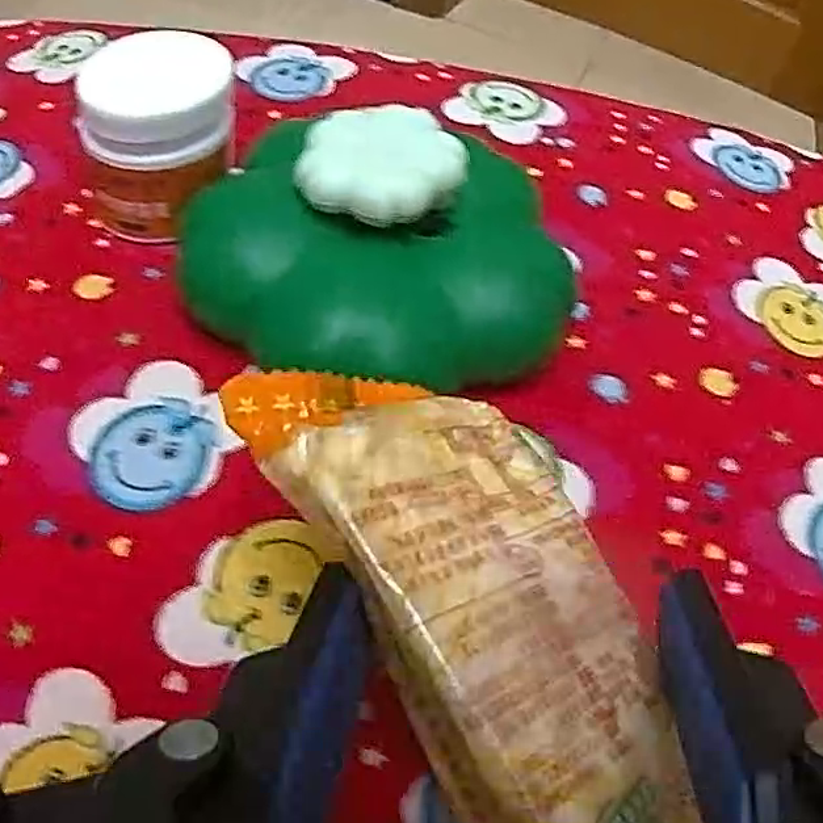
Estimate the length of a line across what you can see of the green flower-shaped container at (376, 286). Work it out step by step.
True size ≈ 9.2 cm
Edge pixels: (181, 234), (573, 280)
Size in pixels = √((573 - 181)² + (280 - 234)²) = 395 px
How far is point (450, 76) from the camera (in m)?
0.27
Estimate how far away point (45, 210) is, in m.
0.19
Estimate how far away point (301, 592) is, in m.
0.14
